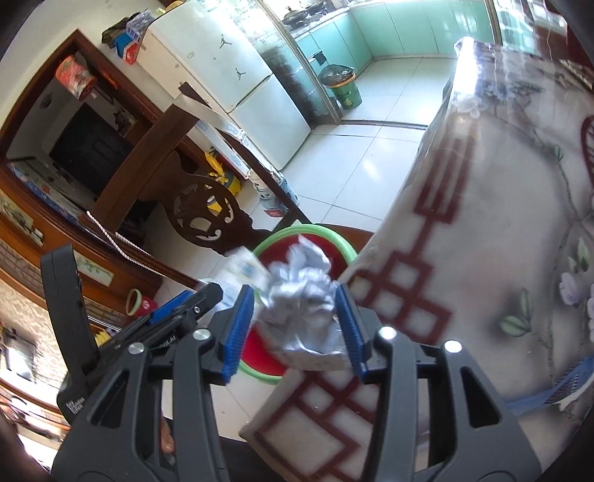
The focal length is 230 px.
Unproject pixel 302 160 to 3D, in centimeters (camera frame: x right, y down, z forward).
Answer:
(4.9, -52.6, 161.8)

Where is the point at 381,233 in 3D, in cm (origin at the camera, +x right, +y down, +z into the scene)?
(8.5, 0.1, 21.6)

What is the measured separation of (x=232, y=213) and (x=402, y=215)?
454 millimetres

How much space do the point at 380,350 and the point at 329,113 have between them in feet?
6.091

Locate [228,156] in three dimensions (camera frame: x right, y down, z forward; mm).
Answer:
(-180, -203, 571)

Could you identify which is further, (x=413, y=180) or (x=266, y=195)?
(x=266, y=195)

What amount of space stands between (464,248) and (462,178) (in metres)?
0.079

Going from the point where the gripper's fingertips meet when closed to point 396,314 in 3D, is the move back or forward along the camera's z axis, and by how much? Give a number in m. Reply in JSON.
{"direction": "forward", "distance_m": 0.034}

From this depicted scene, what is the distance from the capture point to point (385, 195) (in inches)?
43.96

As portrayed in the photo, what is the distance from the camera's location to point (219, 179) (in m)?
1.811

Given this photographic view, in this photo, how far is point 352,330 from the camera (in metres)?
0.081

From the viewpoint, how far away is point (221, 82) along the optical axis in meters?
1.131

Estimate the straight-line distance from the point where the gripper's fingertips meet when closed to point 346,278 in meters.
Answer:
0.101

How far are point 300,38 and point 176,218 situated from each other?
1794 millimetres

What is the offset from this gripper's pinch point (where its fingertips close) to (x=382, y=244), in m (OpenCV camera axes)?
(0.081, -0.026, 0.075)

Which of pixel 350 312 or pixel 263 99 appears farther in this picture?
pixel 263 99

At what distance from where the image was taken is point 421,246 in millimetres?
179

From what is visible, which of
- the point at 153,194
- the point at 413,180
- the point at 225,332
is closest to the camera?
the point at 225,332

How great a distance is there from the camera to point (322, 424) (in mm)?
135

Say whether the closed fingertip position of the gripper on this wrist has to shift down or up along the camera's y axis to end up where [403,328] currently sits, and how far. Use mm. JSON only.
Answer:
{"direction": "down", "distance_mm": 39}

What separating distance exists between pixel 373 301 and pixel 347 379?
0.069m

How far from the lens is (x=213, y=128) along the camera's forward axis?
492 mm

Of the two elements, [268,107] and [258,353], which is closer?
[258,353]

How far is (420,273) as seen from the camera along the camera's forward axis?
0.553 feet

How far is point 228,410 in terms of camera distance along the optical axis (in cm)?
89.2

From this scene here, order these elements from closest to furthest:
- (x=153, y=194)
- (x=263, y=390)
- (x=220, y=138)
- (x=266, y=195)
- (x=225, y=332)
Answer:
(x=225, y=332) < (x=153, y=194) < (x=220, y=138) < (x=266, y=195) < (x=263, y=390)

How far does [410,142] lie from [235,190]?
1.357m
